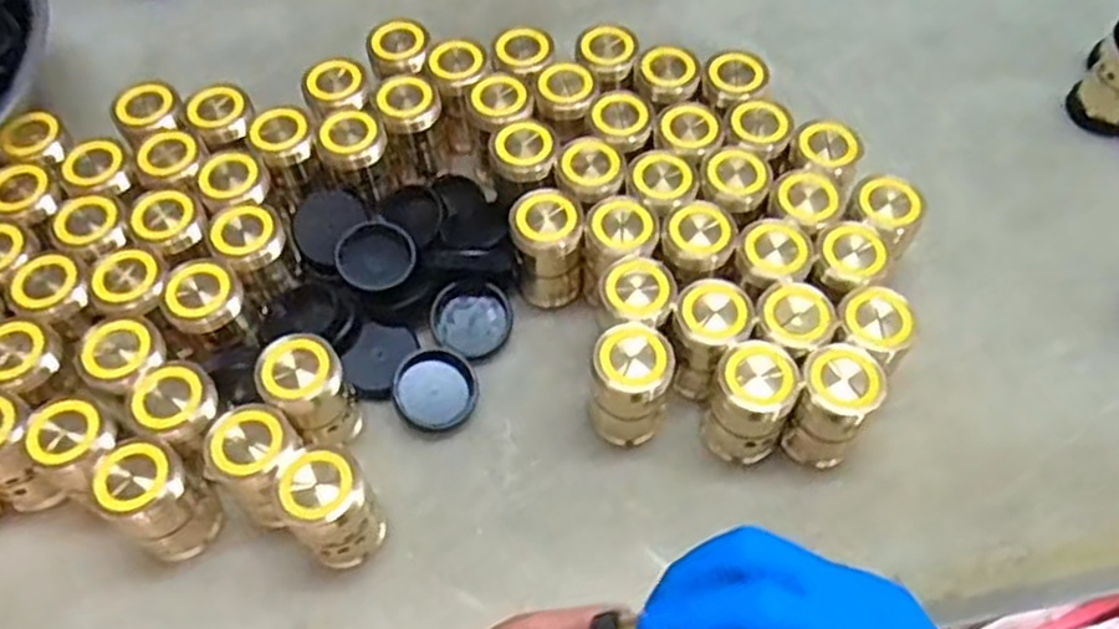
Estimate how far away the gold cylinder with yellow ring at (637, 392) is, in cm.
43.3
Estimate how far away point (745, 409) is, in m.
0.402
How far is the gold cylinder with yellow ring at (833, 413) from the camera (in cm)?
42.5
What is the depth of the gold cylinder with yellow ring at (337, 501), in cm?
39.5
